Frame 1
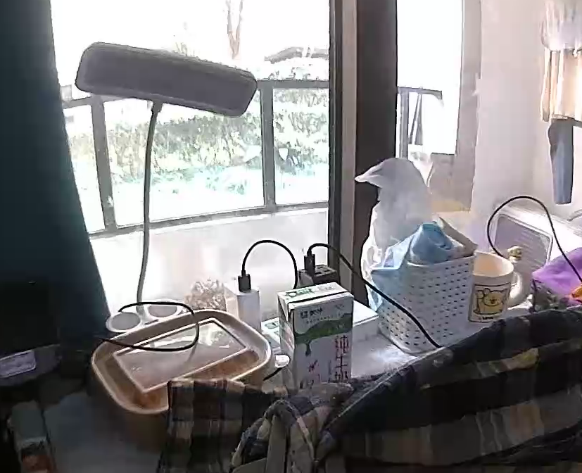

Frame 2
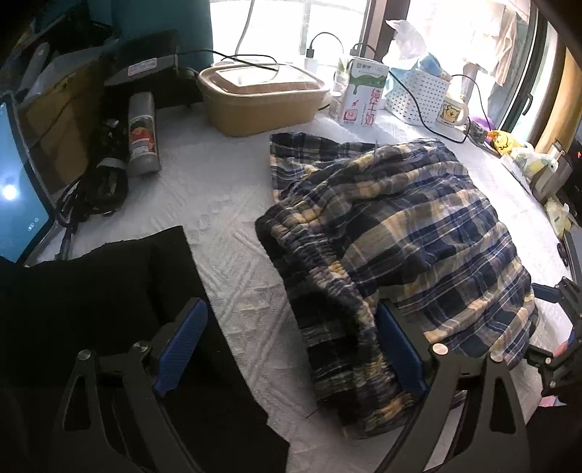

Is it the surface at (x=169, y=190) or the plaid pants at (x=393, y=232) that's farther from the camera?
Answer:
The surface at (x=169, y=190)
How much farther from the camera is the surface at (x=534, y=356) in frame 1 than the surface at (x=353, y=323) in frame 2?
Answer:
4.0 cm
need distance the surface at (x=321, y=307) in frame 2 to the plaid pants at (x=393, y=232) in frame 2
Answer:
5.2 cm
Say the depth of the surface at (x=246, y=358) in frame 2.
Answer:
11.2 cm
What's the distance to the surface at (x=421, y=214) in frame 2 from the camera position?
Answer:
11.4 cm
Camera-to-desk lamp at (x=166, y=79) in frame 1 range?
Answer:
32.8 cm
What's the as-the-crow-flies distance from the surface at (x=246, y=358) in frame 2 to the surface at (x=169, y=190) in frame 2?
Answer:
15.4 cm
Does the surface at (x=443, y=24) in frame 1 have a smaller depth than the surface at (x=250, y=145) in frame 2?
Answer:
Nope
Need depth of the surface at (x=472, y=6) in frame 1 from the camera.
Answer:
197.4 cm
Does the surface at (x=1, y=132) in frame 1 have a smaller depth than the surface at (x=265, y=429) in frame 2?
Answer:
Nope
